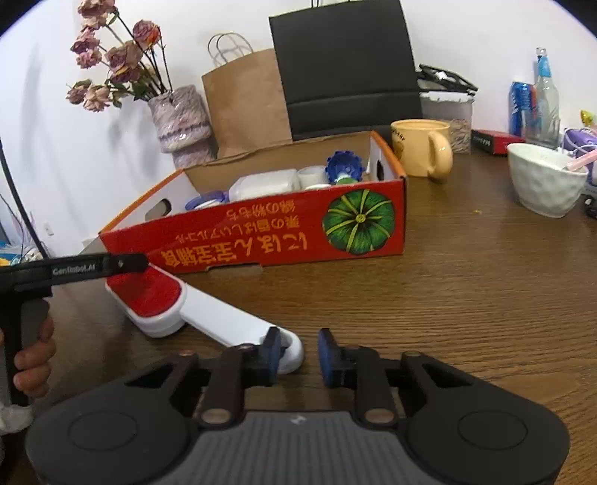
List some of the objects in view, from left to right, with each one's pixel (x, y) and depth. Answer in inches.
1. white and red brush: [159, 302], 8.1 in
2. flower vase: [181, 122], 21.0 in
3. blue plastic lid: [218, 196], 17.2 in
4. brown paper bag: [245, 98], 20.4 in
5. blue plastic lid: [345, 162], 14.1 in
6. black bag: [347, 66], 15.7 in
7. red cardboard box: [367, 218], 8.5 in
8. yellow mug: [423, 147], 13.5 in
9. clear plastic container: [455, 109], 15.6 in
10. red cardboard box: [493, 142], 16.1 in

